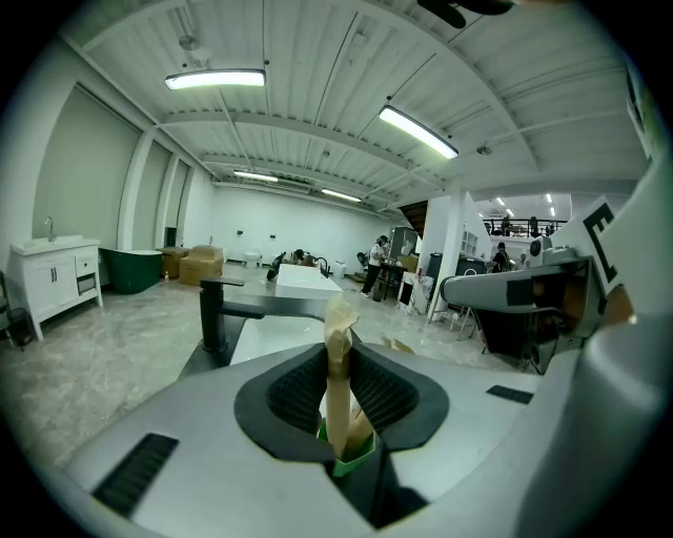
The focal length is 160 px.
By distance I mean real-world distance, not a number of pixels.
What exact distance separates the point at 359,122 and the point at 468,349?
406.9 centimetres

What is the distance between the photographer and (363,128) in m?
2.08

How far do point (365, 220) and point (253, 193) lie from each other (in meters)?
3.90

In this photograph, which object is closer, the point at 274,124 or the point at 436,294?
the point at 274,124

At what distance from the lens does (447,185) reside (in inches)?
117.17

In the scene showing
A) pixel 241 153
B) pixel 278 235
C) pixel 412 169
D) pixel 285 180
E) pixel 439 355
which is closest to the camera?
pixel 439 355

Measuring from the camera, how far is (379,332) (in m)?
2.37

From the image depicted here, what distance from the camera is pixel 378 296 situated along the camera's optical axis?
4.00 meters

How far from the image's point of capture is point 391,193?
456.2 cm

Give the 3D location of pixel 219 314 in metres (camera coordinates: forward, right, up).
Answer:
(0.318, -0.276, -0.112)

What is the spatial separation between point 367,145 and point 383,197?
7.487ft

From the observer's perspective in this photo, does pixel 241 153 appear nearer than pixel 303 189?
Yes

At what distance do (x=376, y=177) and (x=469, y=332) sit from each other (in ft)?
13.99

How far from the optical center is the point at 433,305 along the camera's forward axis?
2895mm

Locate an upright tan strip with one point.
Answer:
(337, 369)

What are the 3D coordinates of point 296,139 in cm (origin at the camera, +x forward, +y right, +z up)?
(260.7, -80.2, 254.9)

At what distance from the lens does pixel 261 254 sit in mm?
5088

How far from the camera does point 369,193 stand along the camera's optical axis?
14.433 ft
